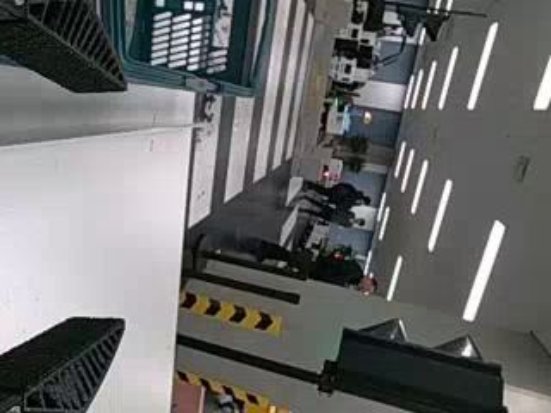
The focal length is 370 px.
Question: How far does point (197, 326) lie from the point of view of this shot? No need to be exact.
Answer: 9 ft

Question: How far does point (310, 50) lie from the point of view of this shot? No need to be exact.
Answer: 20 ft

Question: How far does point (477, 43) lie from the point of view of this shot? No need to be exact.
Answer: 21 ft

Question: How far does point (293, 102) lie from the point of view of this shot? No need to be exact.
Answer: 18 ft

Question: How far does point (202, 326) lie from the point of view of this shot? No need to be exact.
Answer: 9 ft

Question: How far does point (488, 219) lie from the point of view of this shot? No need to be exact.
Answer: 14 ft

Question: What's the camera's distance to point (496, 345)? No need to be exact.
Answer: 9 ft

